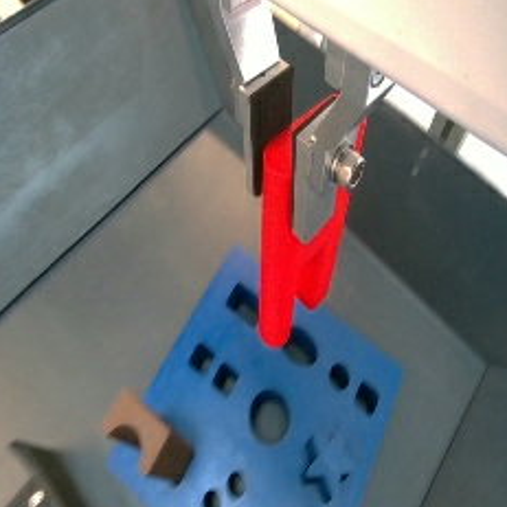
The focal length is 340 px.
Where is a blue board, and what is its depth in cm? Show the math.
Location: (290, 435)
Opposite edges: (163, 368), (363, 486)
Apparent size = √((363 - 163)² + (486 - 368)²) = 232 px
Actual size ≈ 22.8 cm
Distance from the camera = focal length · actual size / apparent size = 340 · 22.8 / 232 = 33.4 cm
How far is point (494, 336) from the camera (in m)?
0.41
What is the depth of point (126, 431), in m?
0.27
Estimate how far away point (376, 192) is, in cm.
44.3
